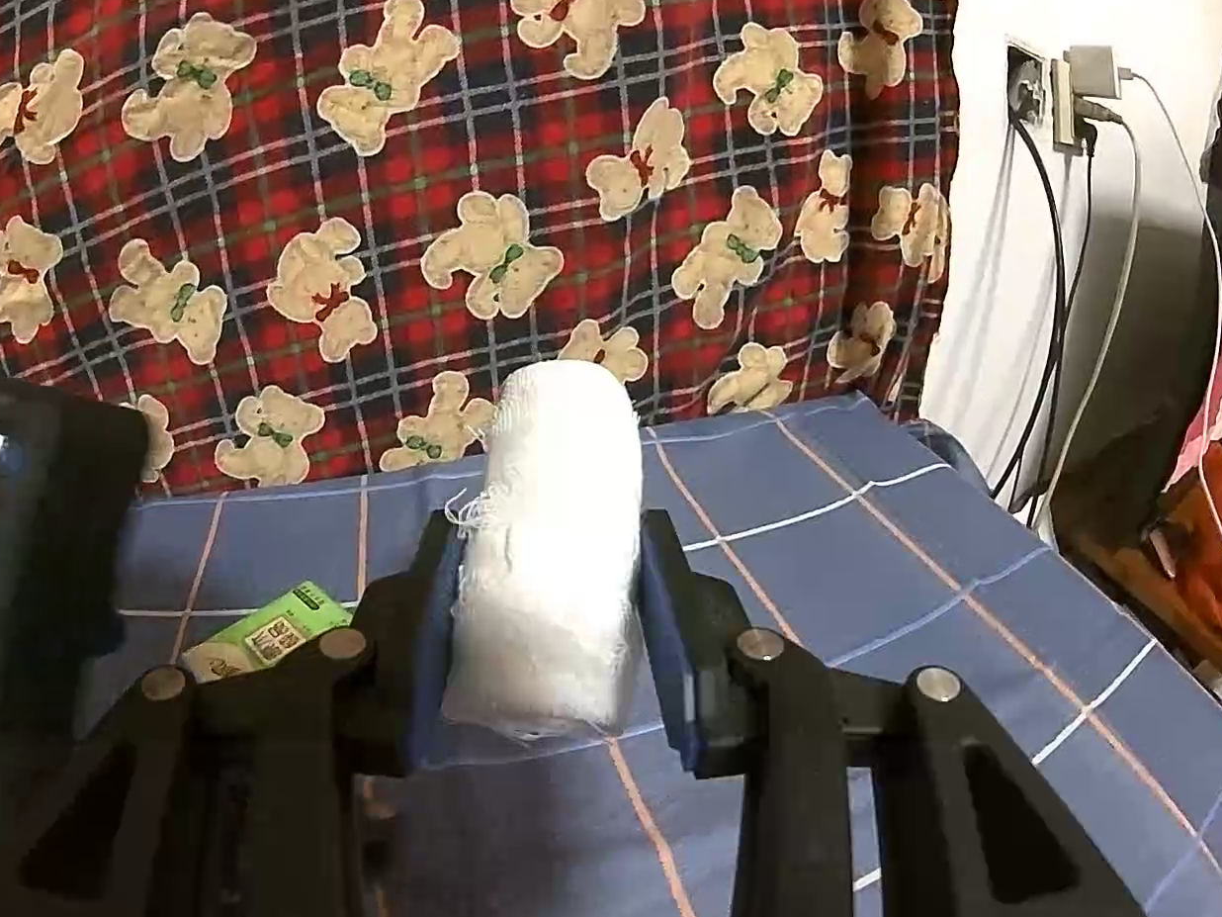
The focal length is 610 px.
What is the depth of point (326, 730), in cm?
6.2
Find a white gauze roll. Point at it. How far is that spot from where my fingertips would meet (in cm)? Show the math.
Where the fingertips would meet: pixel (550, 539), depth ≈ 12.9 cm
White gauze roll: pixel (546, 620), depth ≈ 9.5 cm
Ahead = object depth - fingertip depth = 9.5 - 12.9 = -3.4 cm
Right of the fingertips ≈ -0.1 cm
Down from the fingertips ≈ 0.5 cm
Distance = √(ahead² + right² + down²) = √((-3.4)² + (-0.1)² + 0.5²) = 3.4 cm
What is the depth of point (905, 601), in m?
0.233
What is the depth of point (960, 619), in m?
0.215
